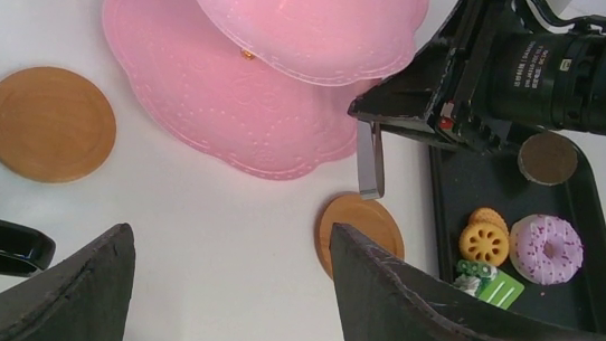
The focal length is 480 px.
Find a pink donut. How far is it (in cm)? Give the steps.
Pixel: (546, 240)
Edge pixels: (511, 249), (583, 249)
Apparent size = 583 − 511 = 72 px
True size ≈ 6.8 cm
Distance from the camera = focal length × true size ÷ apparent size = 480 × 6.8 ÷ 72 = 45.3 cm
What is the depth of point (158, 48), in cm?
39.9
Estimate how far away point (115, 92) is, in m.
0.376
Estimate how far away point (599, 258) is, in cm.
51.4
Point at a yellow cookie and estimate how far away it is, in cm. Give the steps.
Pixel: (483, 240)
Edge pixels: (461, 237), (509, 248)
Apparent size = √((509 − 461)² + (248 − 237)²) = 49 px
True size ≈ 4.6 cm
Distance from the camera = focal length × true size ÷ apparent size = 480 × 4.6 ÷ 49 = 45.1 cm
